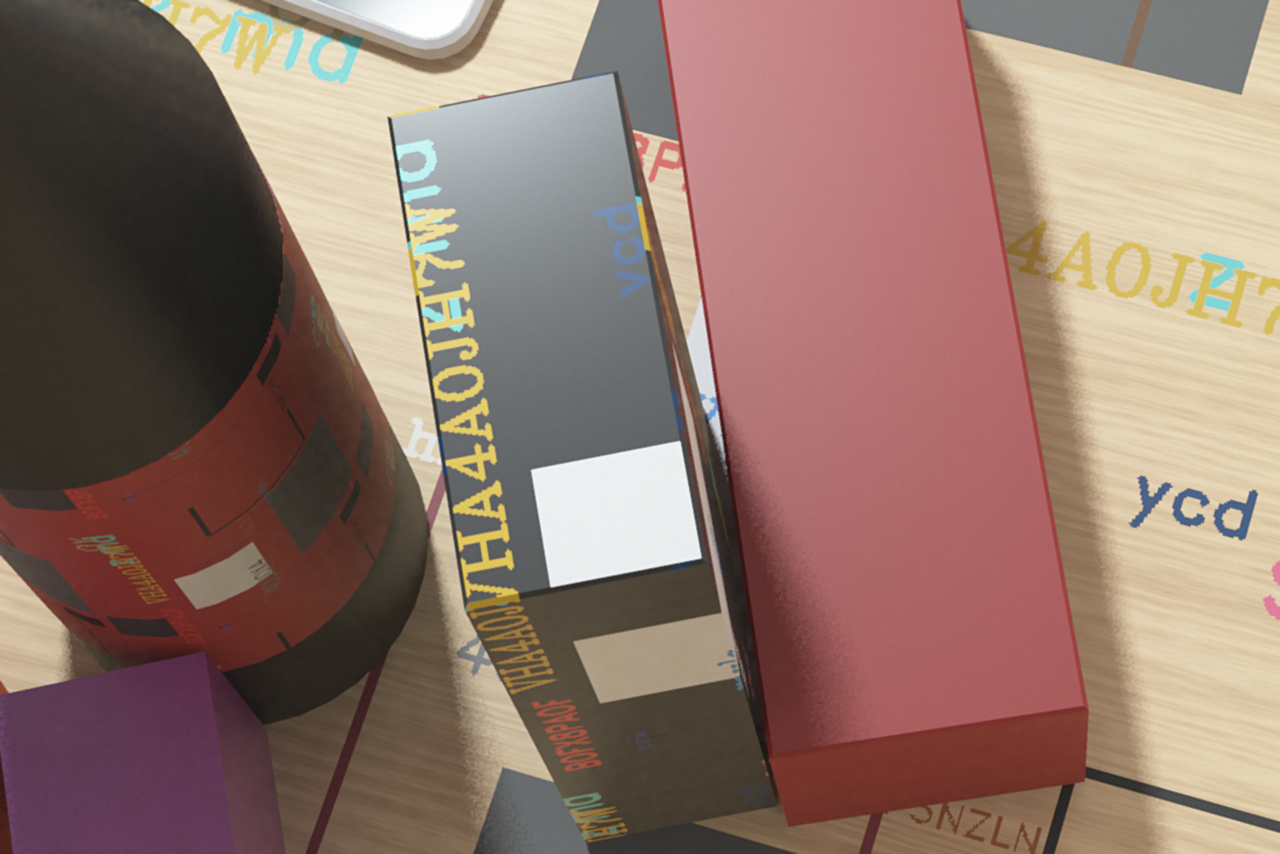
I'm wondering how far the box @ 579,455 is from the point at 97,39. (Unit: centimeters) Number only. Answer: 9.9
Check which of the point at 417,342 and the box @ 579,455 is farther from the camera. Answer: point at 417,342
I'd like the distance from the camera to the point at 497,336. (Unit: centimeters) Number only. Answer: 56.6
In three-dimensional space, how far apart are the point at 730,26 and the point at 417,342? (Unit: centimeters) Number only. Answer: 9.9
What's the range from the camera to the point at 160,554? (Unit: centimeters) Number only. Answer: 61.4
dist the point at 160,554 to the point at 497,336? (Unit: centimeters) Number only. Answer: 8.5
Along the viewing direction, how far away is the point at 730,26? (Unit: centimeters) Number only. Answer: 69.9
